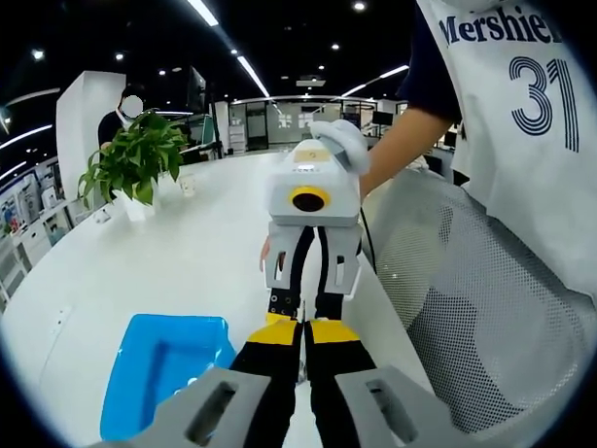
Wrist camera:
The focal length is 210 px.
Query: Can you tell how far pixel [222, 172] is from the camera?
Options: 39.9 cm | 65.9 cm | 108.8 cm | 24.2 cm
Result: 108.8 cm
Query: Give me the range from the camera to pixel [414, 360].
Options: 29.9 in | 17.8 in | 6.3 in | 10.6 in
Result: 6.3 in
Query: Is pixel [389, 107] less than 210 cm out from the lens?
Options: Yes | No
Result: No
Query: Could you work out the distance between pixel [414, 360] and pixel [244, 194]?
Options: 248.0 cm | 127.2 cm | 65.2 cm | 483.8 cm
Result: 65.2 cm
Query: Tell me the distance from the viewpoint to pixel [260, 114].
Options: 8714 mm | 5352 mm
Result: 5352 mm
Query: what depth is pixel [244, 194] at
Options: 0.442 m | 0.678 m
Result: 0.678 m
